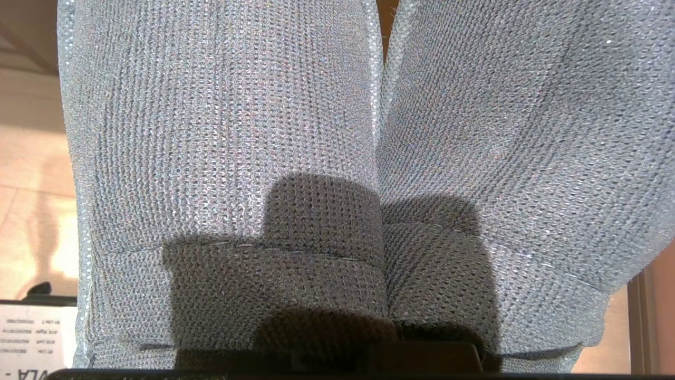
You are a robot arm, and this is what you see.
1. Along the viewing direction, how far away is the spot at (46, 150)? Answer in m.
Depth: 0.670 m.
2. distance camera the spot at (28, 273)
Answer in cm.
About 60.9 cm from the camera.
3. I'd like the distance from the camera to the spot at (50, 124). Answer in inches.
27.0 in from the camera.
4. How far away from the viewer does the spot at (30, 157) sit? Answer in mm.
666 mm from the camera.
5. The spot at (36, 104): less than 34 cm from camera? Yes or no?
no
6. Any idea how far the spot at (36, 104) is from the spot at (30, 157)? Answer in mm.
Somewhere around 115 mm.
